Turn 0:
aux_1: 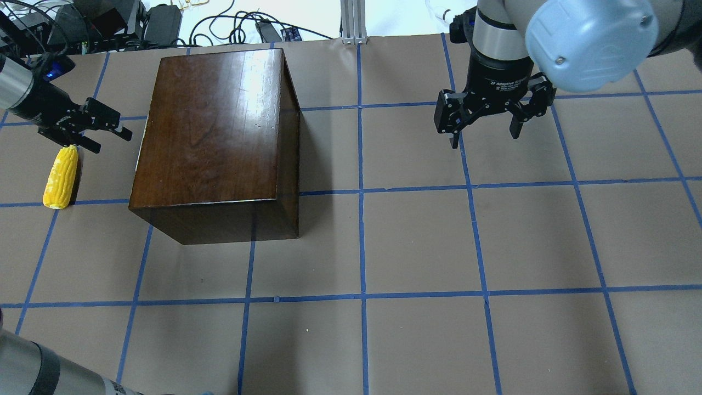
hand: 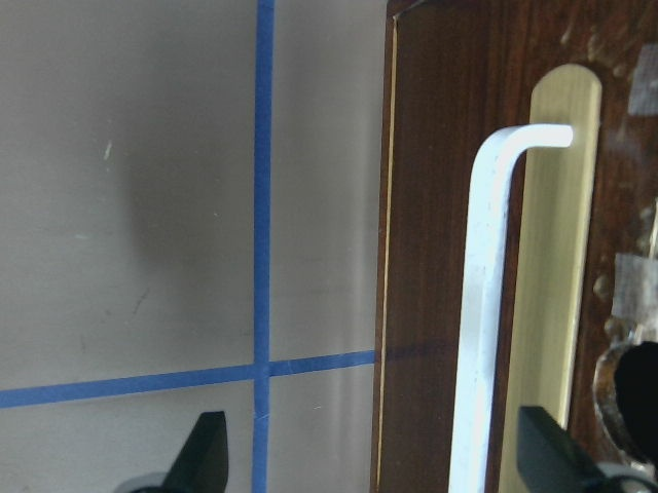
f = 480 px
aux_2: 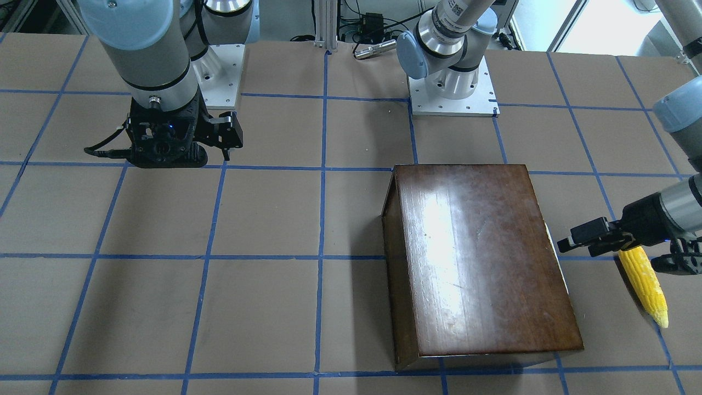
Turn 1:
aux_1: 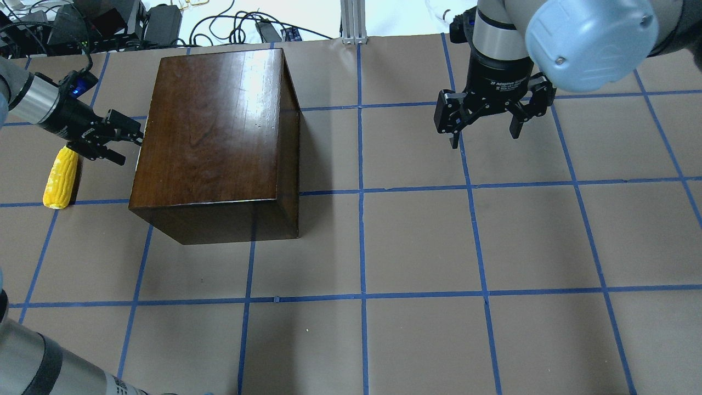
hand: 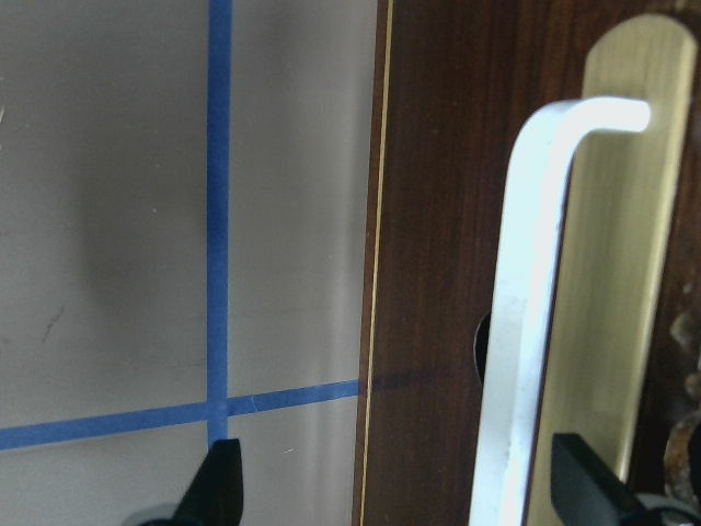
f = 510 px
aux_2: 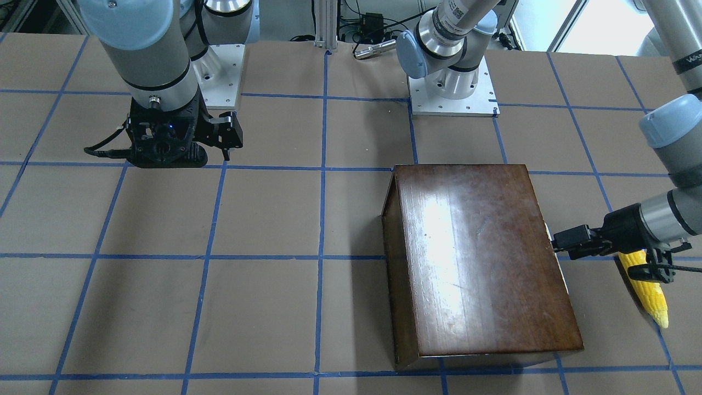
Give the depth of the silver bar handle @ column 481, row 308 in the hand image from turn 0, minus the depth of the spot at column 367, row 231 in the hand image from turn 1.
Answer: -10.8 cm
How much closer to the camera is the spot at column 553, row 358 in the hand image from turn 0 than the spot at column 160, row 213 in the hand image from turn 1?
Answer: 5.8 cm
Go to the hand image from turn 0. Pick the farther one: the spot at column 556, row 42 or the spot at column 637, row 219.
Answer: the spot at column 556, row 42
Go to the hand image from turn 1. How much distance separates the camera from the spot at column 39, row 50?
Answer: about 19.8 cm
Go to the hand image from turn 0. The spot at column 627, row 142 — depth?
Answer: about 14.5 cm
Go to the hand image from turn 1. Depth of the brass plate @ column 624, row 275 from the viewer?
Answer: about 12.8 cm
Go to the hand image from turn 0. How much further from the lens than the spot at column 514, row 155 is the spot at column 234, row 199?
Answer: about 12.6 cm
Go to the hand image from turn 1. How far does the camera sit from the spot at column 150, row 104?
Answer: about 21.9 cm
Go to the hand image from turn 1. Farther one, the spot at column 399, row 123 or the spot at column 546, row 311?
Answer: the spot at column 399, row 123
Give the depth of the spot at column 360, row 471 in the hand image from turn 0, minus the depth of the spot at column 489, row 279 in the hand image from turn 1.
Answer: 15.4 cm
